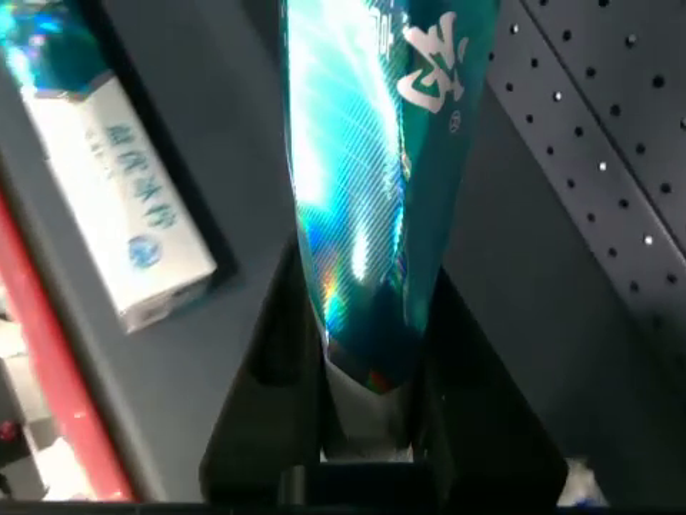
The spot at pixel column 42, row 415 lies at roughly 79.3 centimetres from the camera.
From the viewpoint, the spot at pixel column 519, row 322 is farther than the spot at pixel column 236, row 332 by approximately 5.6 centimetres.
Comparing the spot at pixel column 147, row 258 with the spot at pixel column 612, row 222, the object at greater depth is the spot at pixel column 612, row 222.
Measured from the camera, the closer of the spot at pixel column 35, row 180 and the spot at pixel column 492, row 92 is the spot at pixel column 35, row 180.
